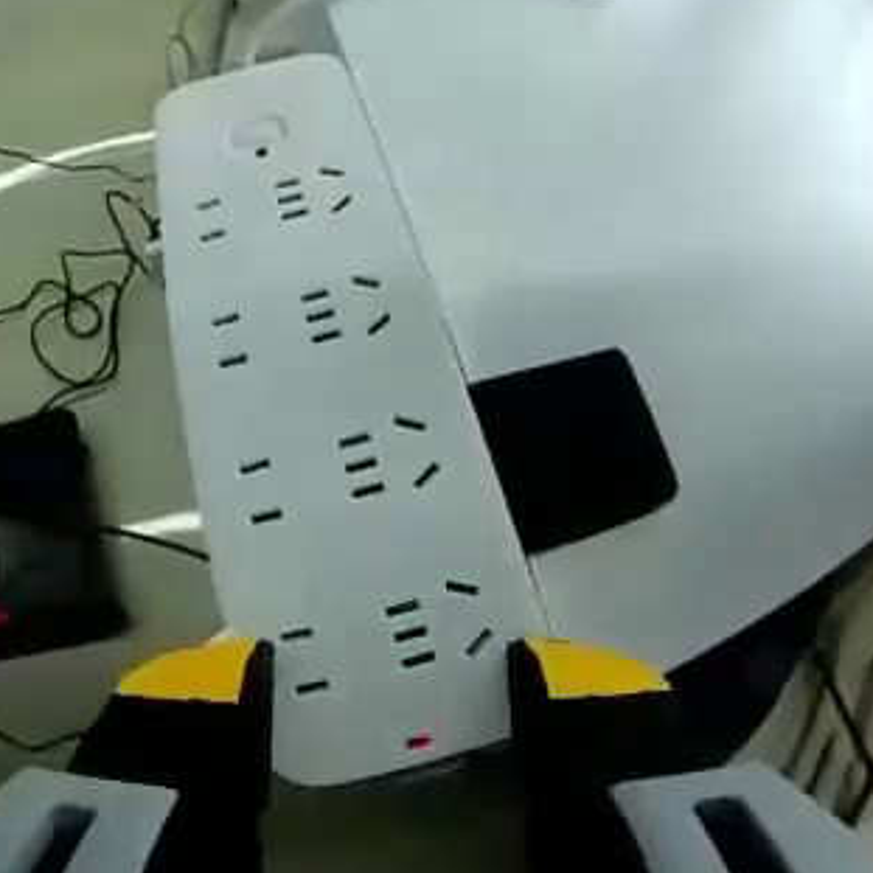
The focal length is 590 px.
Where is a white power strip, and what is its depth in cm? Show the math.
Location: (355, 515)
Edge pixels: (195, 463), (459, 373)
Apparent size = √((459 − 195)² + (463 − 373)²) = 279 px
Physical size ≈ 7.1 cm
Depth = focal length × physical size / apparent size = 590 × 7.1 / 279 = 15.0 cm
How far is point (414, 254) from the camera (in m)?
0.167
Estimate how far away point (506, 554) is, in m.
0.134
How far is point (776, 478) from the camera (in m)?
0.163
